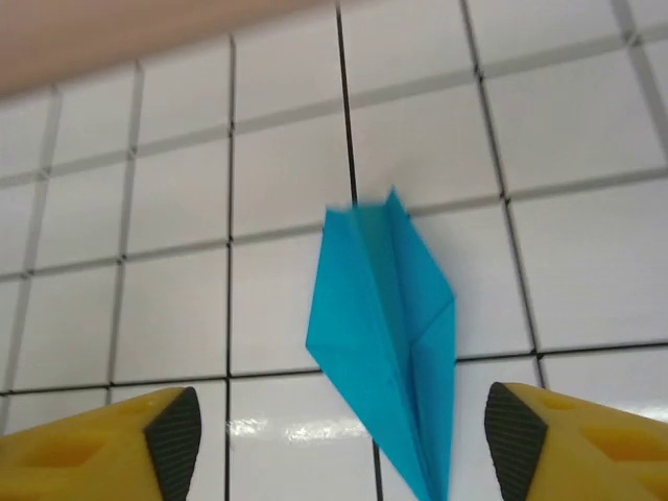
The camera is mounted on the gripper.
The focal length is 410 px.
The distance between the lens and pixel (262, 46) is 14.3 inches.
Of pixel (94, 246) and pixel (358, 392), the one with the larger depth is pixel (94, 246).
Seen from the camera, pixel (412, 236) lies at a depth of 10.2 inches.
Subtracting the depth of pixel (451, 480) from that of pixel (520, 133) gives 1.8 inches.
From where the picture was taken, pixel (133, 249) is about 13.3 inches away.
